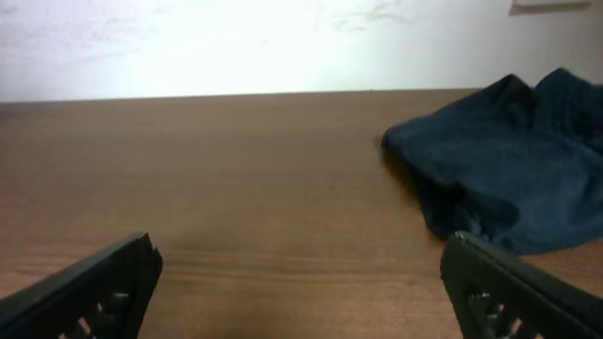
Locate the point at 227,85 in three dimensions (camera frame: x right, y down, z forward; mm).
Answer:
(-141, -165, 605)

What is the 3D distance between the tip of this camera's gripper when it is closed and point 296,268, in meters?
0.194

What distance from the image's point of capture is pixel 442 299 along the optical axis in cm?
24.8

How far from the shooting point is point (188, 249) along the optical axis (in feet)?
1.002

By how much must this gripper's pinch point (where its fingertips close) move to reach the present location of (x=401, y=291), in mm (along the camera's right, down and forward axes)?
(87, 69, 161)

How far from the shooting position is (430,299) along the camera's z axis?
0.815 feet

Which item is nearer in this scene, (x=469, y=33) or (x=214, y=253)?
(x=214, y=253)

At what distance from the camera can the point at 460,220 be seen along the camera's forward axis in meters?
0.271

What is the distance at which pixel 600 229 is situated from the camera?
0.812 feet

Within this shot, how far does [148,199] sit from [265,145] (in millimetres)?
172

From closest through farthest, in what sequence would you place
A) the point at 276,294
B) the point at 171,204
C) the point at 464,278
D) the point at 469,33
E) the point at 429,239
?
1. the point at 464,278
2. the point at 276,294
3. the point at 429,239
4. the point at 171,204
5. the point at 469,33

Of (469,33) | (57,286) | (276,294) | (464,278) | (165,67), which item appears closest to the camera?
(57,286)

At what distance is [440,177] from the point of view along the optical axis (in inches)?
11.81

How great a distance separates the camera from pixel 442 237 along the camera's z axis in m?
0.297

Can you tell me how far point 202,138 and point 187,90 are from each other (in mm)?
188

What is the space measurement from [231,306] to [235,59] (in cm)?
45.8

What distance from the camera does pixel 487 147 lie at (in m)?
0.319

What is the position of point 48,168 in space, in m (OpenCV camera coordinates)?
(-0.361, -0.001, 0.436)

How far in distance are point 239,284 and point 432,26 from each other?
519 mm

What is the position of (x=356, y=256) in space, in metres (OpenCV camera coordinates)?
(0.054, 0.083, 0.287)

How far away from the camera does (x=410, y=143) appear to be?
14.02 inches

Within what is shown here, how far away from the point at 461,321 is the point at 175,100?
2.044ft

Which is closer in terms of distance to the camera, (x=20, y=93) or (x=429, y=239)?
(x=429, y=239)

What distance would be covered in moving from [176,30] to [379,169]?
0.437 m

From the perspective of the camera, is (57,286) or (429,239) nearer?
(57,286)

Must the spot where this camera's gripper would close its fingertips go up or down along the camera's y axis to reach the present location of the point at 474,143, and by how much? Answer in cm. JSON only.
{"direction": "up", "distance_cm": 6.2}

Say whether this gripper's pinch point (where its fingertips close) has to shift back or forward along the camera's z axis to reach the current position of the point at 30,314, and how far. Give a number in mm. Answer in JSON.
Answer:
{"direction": "back", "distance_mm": 40}
